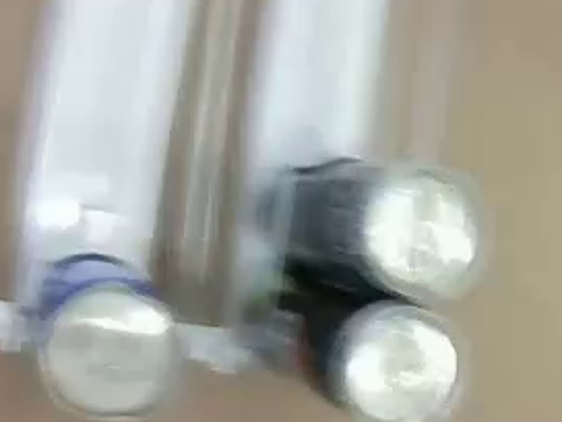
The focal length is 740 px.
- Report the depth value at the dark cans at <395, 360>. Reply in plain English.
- Close to 11.6 inches.
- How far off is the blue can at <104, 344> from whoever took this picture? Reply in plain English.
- About 10.1 inches from the camera.
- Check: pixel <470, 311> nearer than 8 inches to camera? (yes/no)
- No
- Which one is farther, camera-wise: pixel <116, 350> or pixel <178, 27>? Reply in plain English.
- Pixel <178, 27> is further.
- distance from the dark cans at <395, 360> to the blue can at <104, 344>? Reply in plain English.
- The distance is about 4.6 inches.
